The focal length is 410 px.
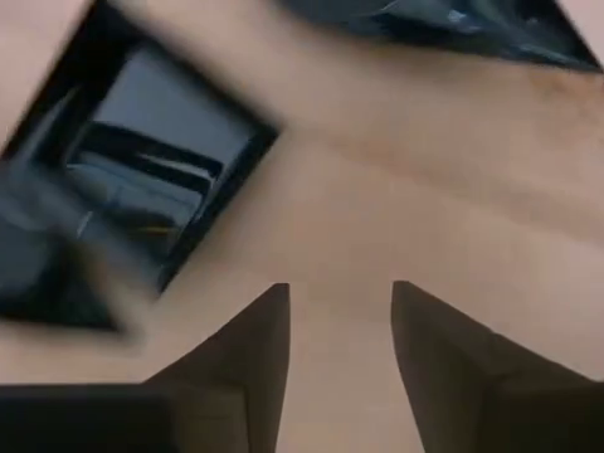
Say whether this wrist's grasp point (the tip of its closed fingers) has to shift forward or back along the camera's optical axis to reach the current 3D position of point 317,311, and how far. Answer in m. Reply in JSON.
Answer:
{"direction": "forward", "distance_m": 0.026}

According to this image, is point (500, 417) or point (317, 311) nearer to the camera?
point (500, 417)

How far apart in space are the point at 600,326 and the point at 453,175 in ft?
0.218

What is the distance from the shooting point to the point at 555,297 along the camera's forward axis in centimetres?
12.5

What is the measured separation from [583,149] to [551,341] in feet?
0.197

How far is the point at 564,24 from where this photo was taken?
0.089 m

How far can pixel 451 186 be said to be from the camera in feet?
0.402

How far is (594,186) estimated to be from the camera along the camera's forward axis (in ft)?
0.386

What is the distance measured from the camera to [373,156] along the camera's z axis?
0.124 m

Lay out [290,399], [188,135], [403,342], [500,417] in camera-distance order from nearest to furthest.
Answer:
[500,417]
[403,342]
[188,135]
[290,399]

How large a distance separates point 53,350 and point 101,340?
2.1cm

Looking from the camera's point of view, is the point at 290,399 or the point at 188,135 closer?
the point at 188,135

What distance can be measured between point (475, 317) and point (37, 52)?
16.4cm

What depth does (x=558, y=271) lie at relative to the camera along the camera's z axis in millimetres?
123

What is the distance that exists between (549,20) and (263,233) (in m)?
0.093

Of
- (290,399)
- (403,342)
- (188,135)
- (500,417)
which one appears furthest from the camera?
(290,399)

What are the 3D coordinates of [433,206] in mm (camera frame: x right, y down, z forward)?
(40, -6, 124)

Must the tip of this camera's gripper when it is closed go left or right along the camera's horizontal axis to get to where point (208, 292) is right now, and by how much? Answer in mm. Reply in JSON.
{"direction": "left", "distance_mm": 43}

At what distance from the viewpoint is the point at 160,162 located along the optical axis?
0.389 feet

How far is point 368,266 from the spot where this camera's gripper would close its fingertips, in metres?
0.024

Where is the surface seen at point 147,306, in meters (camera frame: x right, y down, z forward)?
(-0.053, 0.028, 0.141)

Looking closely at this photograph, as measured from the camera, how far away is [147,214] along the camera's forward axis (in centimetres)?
12.3

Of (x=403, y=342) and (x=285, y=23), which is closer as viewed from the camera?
(x=403, y=342)

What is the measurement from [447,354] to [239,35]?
10.5 cm

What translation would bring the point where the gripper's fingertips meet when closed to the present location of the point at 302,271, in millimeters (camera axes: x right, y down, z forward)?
(-11, -4, 24)

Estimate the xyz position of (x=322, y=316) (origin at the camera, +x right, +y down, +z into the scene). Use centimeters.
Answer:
(0.7, 3.0, 13.5)

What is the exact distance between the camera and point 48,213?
131 mm
